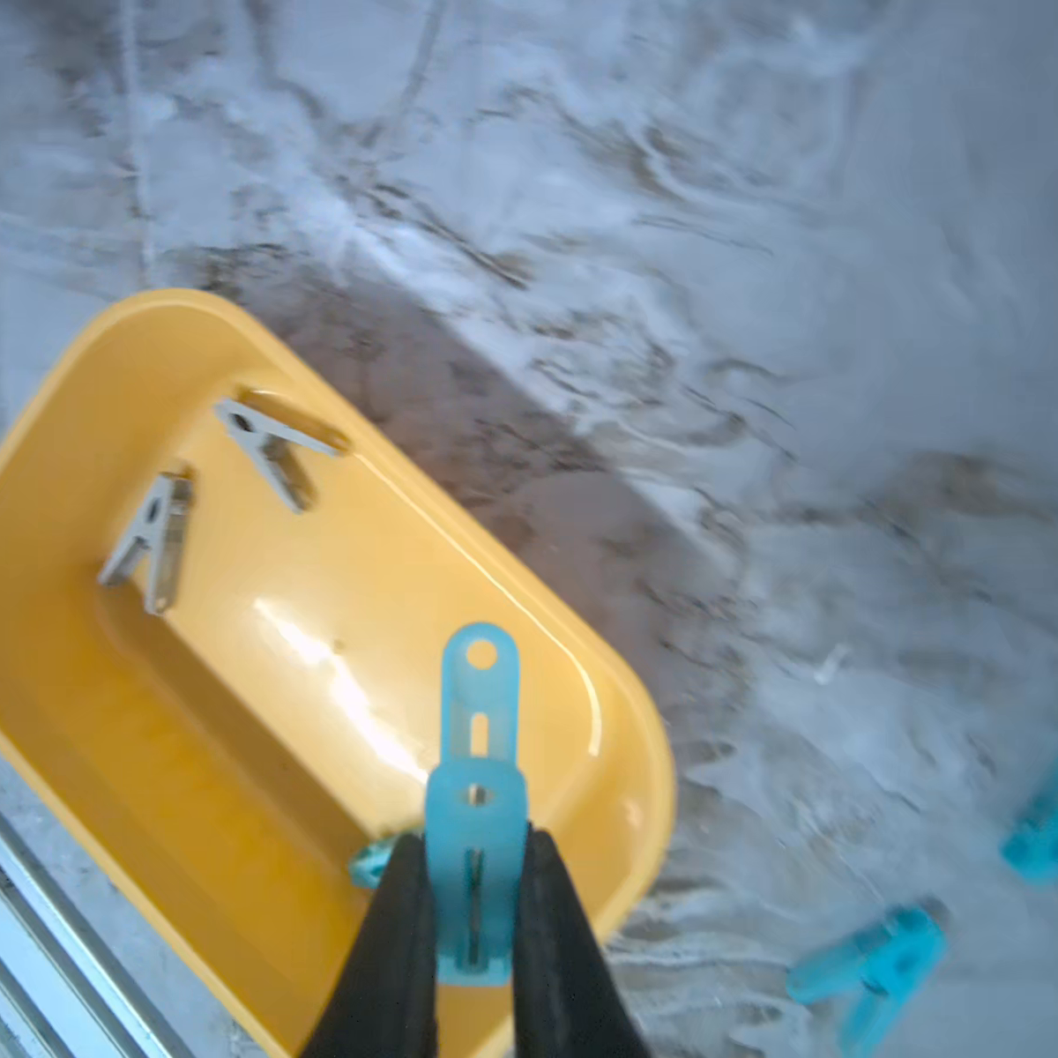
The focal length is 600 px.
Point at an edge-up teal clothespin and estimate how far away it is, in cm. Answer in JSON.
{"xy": [474, 791], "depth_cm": 8.4}
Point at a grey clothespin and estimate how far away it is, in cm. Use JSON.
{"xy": [257, 431], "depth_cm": 25.3}
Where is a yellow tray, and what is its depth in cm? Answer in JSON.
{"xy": [221, 736], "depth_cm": 26.2}
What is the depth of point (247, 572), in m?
0.260
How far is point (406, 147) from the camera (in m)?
0.249
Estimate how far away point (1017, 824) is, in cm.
21.3
